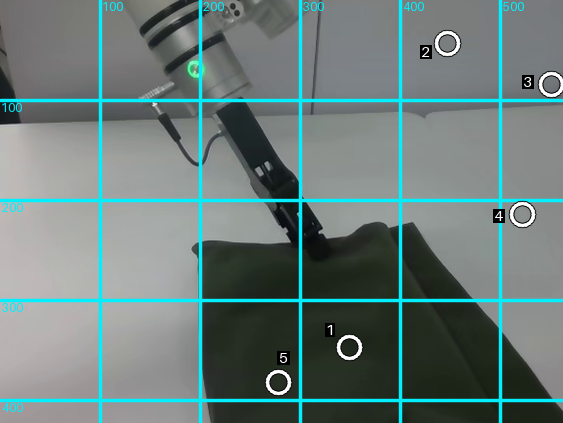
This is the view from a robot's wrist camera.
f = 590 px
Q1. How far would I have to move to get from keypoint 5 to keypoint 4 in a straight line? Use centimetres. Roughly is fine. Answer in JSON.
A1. {"result_cm": 36}

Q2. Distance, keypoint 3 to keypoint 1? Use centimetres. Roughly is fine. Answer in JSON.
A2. {"result_cm": 65}

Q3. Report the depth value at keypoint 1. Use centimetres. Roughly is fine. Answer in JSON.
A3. {"result_cm": 46}

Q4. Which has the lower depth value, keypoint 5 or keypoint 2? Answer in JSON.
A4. {"result": "keypoint 5"}

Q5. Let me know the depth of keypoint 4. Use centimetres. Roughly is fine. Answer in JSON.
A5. {"result_cm": 64}

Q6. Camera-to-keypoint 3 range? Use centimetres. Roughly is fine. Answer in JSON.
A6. {"result_cm": 91}

